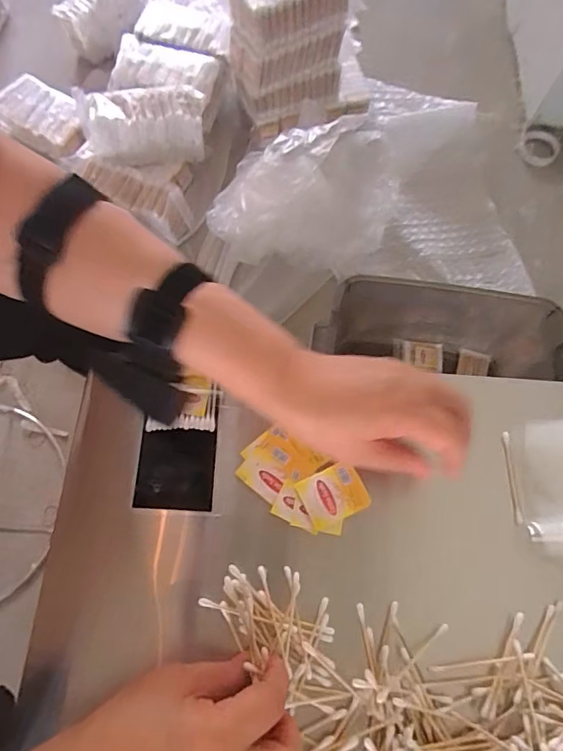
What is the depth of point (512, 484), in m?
0.373
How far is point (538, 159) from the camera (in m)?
1.067
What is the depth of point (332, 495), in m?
0.361
